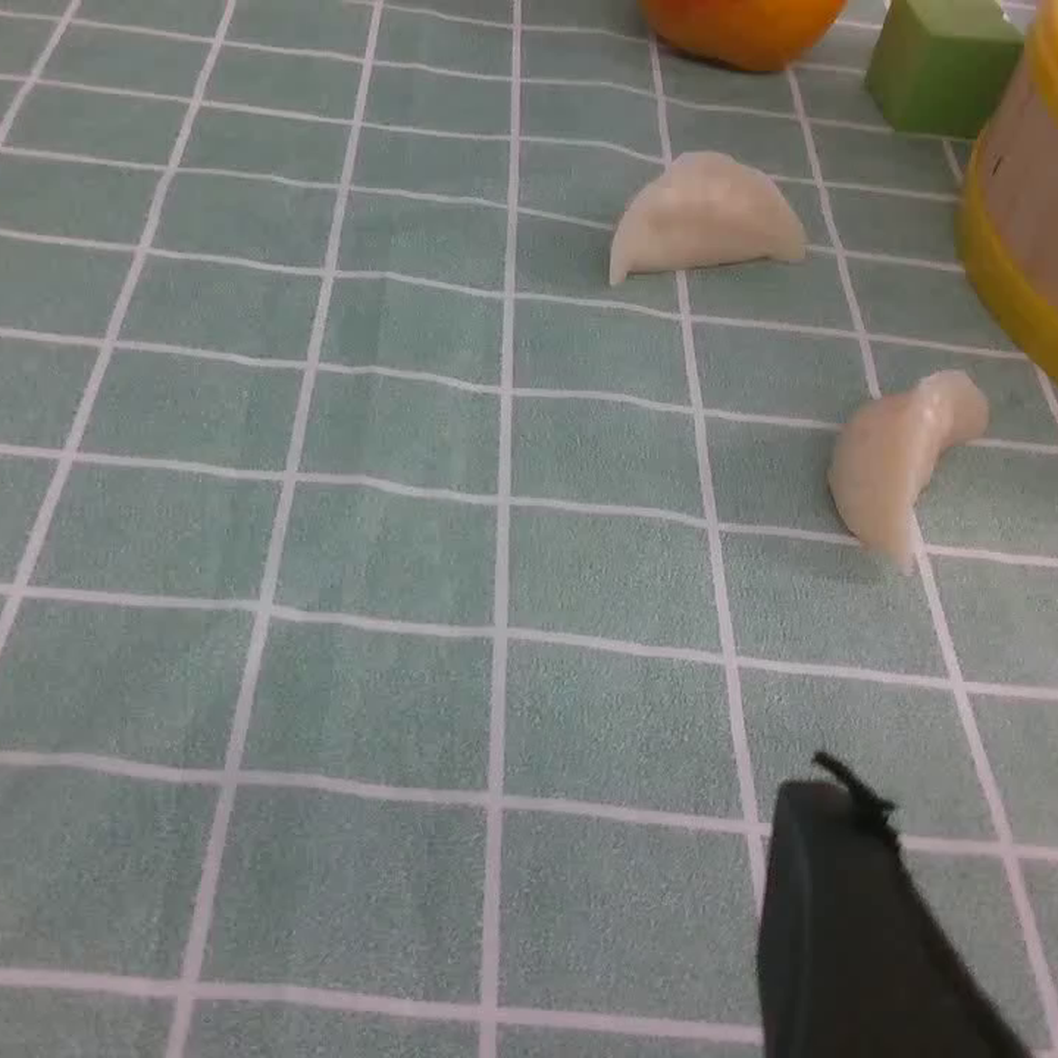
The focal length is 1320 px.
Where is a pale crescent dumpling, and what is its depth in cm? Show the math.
Position in the image: (711, 215)
Edges: (693, 151), (708, 265)
Size in the image = √((708 − 693)² + (265 − 151)²) = 115 px
Physical size ≈ 3.1 cm
Depth = focal length × physical size ÷ size in the image = 1320 × 3.1 ÷ 115 = 35.6 cm
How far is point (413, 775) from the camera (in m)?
0.242
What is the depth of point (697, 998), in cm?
21.9
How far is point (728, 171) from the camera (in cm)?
36.2
